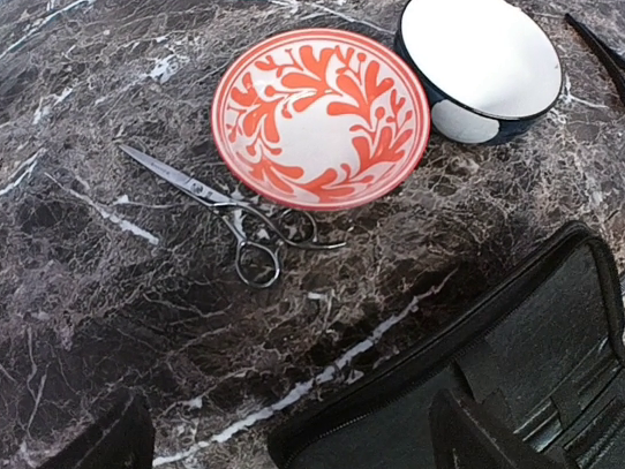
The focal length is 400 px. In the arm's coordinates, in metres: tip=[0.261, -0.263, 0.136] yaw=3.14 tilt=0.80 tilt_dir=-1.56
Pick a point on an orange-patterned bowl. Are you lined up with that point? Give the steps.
Orange-patterned bowl: at (319, 118)
Spot straight below the gripper: (296, 385)
Offset right in the picture ≈ 0.020 m
Offset up in the picture ≈ 0.160 m
Picture right, in the arm's axes = (cos(yaw), sin(yaw)) = (cos(3.14), sin(3.14)) = (-1.000, 0.002)
Picture up, in the arm's axes = (-sin(yaw), cos(yaw)) = (-0.002, -1.000)
Move = offset right × picture right + offset up × picture up = 0.020 × (-1.000, 0.002) + 0.160 × (-0.002, -1.000) = (-0.020, -0.160) m
Goal = tip + move = (0.261, -0.263) + (-0.020, -0.160) = (0.241, -0.423) m
Length of the move = √((-0.020)² + (-0.160)²) = 0.161 m
Lined up (within 0.02 m)? 0.161 ≥ 0.02, so no
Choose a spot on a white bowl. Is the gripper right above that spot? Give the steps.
White bowl: at (481, 58)
Spot straight below the gripper: (296, 385)
Offset right in the picture ≈ 0.137 m
Offset up in the picture ≈ 0.201 m
Picture right, in the arm's axes = (cos(yaw), sin(yaw)) = (cos(3.14), sin(3.14)) = (-1.000, 0.002)
Picture up, in the arm's axes = (-sin(yaw), cos(yaw)) = (-0.002, -1.000)
Move = offset right × picture right + offset up × picture up = 0.137 × (-1.000, 0.002) + 0.201 × (-0.002, -1.000) = (-0.137, -0.201) m
Goal = tip + move = (0.261, -0.263) + (-0.137, -0.201) = (0.124, -0.464) m
Length of the move = √((-0.137)² + (-0.201)²) = 0.243 m
Lined up (within 0.02 m)? 0.243 ≥ 0.02, so no
